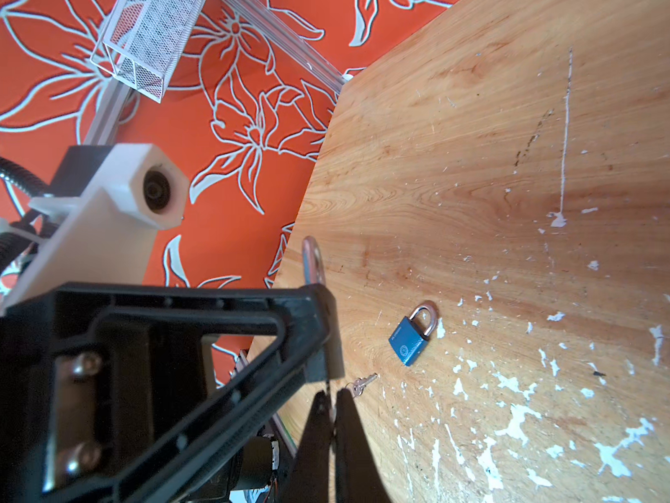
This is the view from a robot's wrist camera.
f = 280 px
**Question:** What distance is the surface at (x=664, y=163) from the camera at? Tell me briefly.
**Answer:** Along the camera's viewing axis, the surface at (x=664, y=163) is 198 millimeters out.

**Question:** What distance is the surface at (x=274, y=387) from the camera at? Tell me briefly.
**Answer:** Along the camera's viewing axis, the surface at (x=274, y=387) is 80 millimeters out.

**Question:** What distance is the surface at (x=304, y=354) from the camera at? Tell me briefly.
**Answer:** Along the camera's viewing axis, the surface at (x=304, y=354) is 83 millimeters out.

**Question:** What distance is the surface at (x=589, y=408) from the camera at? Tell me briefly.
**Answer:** Along the camera's viewing axis, the surface at (x=589, y=408) is 192 millimeters out.

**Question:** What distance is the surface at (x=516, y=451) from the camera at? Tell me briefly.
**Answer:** Along the camera's viewing axis, the surface at (x=516, y=451) is 217 millimeters out.

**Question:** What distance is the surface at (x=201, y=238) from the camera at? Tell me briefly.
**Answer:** Along the camera's viewing axis, the surface at (x=201, y=238) is 662 millimeters out.

